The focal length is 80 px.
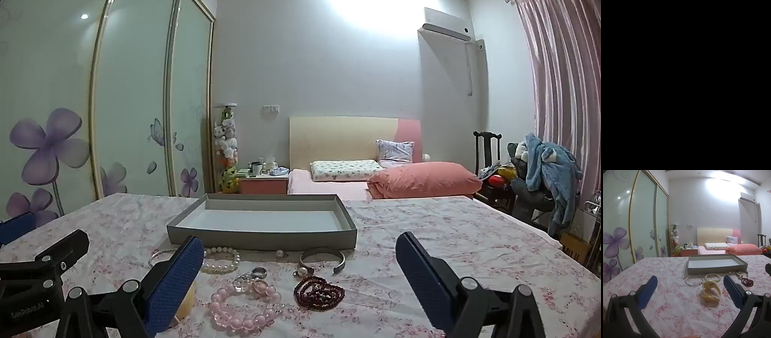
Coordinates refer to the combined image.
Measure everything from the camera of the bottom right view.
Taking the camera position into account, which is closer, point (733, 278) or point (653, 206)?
point (733, 278)

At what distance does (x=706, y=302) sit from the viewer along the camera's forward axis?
7.70 inches

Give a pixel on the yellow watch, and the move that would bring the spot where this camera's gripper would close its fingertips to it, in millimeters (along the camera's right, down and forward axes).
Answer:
[710, 290], offset (73, 92, 118)

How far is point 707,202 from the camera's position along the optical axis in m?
2.06

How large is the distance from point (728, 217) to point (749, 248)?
4.847 ft

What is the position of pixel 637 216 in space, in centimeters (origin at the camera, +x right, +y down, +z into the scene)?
(-75.8, -56.8, 93.5)

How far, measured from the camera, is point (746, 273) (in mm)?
307

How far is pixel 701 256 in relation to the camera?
1.781 ft

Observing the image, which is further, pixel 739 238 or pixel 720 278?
pixel 739 238

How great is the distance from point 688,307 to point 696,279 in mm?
147

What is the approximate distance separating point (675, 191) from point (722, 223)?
190.8cm

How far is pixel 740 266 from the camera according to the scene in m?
0.33

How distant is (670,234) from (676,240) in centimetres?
35.5

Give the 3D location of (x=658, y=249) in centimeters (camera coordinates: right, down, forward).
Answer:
(-63.7, -9.9, 168.7)

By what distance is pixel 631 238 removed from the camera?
813mm

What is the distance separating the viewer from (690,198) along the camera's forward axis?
207.6 cm

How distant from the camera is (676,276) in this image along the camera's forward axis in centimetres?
35.4

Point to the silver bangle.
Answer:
(694, 280)

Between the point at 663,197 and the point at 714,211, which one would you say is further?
the point at 714,211
